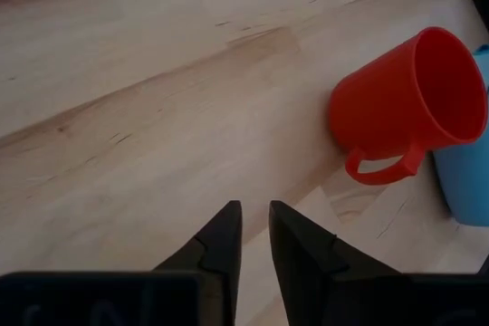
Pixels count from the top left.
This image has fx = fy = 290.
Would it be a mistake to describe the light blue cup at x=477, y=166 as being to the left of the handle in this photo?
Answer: yes
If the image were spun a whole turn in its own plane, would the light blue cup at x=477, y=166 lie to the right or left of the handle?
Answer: right
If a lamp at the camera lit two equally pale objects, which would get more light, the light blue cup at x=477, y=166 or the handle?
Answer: the handle
